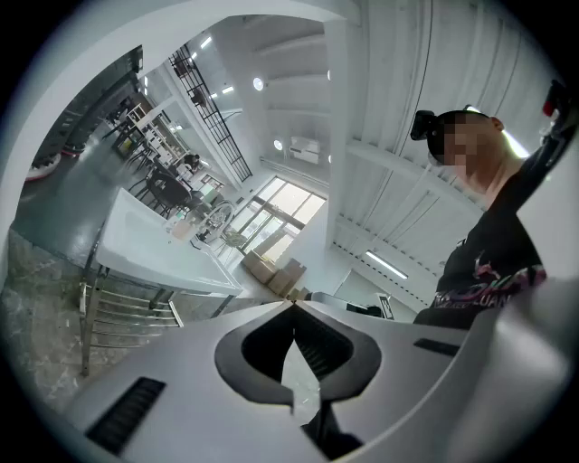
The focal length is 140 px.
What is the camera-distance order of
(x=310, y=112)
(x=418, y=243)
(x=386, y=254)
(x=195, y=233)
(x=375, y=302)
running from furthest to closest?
(x=310, y=112) > (x=386, y=254) > (x=418, y=243) > (x=195, y=233) > (x=375, y=302)

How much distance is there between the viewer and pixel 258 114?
498.6 centimetres

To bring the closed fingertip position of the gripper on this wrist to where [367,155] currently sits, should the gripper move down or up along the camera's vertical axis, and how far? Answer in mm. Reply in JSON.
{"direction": "up", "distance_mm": 1047}

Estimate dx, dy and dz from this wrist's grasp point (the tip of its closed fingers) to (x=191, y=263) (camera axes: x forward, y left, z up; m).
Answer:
(0.531, 0.552, -0.114)

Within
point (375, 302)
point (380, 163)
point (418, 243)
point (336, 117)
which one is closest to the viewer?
point (375, 302)

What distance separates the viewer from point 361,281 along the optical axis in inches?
167.14

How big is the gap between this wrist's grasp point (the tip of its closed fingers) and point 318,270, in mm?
4638

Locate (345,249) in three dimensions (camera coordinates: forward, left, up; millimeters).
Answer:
(4575, -1878, -567)

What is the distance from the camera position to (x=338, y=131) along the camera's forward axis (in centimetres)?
137.9

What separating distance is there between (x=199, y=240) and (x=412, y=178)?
7.211 feet

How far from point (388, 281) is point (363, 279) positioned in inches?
33.76

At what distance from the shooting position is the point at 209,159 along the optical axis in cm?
536.3

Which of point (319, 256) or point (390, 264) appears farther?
point (319, 256)

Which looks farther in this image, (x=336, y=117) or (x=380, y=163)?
(x=380, y=163)

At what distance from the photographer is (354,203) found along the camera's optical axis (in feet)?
8.653

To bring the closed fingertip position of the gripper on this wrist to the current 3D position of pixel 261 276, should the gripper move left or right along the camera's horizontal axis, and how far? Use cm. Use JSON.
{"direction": "left", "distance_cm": 93.4}

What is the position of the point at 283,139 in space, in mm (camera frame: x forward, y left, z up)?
(5841, 368, 4499)

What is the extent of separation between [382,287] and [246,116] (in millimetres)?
8742

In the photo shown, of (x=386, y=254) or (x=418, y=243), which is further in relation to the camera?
(x=386, y=254)

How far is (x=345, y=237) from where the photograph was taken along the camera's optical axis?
3876mm

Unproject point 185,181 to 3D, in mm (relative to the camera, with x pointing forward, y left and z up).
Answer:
(3033, 2840, 1397)

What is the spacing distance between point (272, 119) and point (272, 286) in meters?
7.042

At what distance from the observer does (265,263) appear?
4.363 meters

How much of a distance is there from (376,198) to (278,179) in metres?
5.176

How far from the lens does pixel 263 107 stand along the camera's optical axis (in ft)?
15.830

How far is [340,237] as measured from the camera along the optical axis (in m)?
4.095

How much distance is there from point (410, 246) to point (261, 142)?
7.411 m
